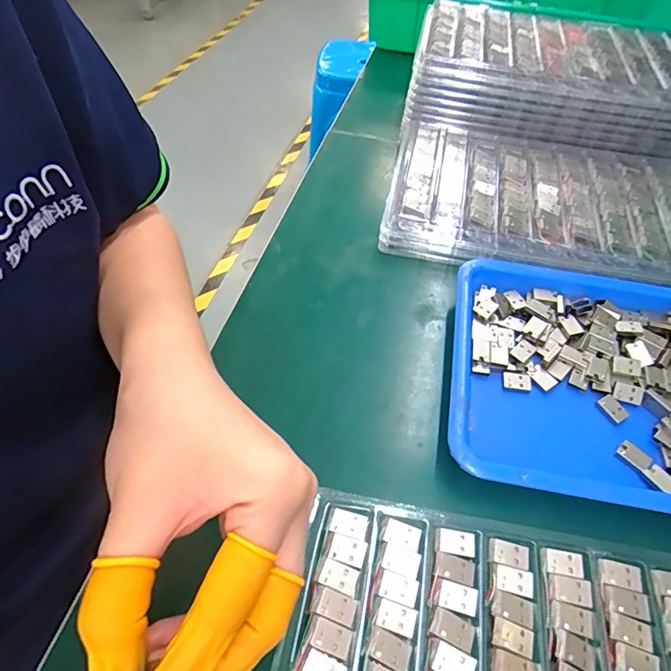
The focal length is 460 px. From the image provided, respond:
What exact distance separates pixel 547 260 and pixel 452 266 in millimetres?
73

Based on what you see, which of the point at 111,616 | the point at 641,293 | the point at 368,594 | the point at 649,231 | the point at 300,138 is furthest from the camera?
the point at 300,138

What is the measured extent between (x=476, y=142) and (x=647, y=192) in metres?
0.165

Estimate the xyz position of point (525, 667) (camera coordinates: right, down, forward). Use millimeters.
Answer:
(86, 149, 203)

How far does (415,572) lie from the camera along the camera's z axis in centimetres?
22.8

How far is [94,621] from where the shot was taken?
0.145 m

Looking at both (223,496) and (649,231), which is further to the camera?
(649,231)

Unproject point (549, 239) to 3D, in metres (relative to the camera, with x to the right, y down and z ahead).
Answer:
(0.175, -0.079, 0.364)

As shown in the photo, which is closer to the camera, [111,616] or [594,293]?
[111,616]

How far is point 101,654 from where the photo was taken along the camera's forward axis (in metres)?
0.142

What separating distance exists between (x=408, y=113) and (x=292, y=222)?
0.610 ft

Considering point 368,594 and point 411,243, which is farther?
point 411,243

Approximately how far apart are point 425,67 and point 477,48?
0.223 feet

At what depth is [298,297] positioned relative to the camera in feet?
1.166

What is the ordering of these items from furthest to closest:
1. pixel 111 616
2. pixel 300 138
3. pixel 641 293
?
pixel 300 138 → pixel 641 293 → pixel 111 616

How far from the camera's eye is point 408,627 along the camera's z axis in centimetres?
21.4

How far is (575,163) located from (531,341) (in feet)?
0.753

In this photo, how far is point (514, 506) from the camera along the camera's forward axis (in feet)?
0.806

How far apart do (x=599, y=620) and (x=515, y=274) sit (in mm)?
223

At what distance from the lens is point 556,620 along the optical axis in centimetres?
21.3

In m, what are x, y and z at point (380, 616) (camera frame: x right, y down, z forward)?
(0.022, 0.132, 0.216)

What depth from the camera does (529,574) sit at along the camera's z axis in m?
0.226

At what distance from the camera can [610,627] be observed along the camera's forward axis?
8.36 inches
